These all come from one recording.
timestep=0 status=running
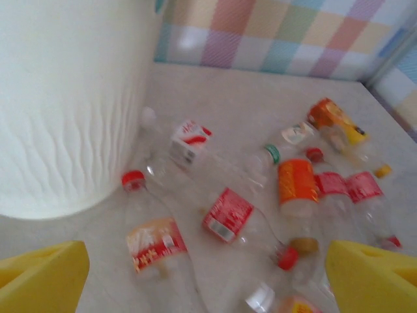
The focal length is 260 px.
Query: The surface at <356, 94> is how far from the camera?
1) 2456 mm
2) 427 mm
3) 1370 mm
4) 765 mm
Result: 4)
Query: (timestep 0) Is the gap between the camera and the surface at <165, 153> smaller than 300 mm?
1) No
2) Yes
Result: 1)
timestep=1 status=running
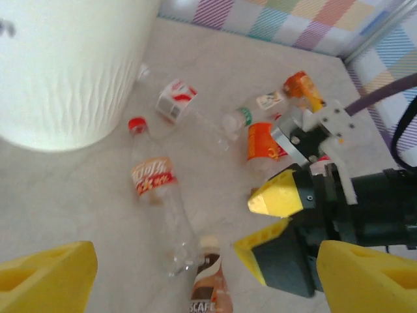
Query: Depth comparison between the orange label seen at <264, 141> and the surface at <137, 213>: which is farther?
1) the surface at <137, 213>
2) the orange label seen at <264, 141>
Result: 2)
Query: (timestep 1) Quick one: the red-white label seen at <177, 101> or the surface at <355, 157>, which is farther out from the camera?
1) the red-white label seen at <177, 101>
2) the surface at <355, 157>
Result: 2)
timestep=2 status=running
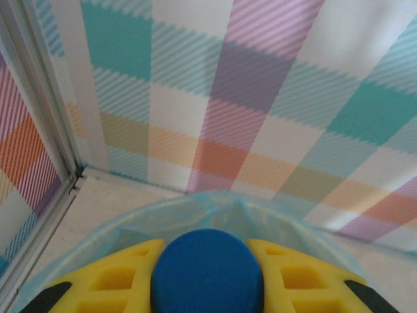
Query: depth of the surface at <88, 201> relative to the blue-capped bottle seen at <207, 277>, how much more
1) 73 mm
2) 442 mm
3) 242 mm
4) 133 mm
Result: 2)
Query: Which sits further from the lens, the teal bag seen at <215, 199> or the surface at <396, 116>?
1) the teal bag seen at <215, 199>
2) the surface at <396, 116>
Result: 2)
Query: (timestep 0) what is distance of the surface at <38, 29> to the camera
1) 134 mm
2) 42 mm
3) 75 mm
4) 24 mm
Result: 1)
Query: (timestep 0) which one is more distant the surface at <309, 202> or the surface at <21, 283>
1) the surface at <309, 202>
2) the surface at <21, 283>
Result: 1)
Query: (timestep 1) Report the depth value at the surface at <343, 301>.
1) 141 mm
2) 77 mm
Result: 2)
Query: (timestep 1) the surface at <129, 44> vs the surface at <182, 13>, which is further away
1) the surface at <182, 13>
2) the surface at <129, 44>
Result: 1)
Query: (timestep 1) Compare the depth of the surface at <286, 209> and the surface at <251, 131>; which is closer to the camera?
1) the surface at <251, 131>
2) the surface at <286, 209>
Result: 2)
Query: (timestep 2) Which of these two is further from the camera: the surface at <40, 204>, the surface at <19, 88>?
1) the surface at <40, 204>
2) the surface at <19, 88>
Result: 1)
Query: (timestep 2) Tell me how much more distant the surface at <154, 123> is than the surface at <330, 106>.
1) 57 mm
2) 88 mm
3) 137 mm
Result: 2)
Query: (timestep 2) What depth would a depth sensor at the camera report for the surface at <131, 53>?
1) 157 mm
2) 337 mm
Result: 2)
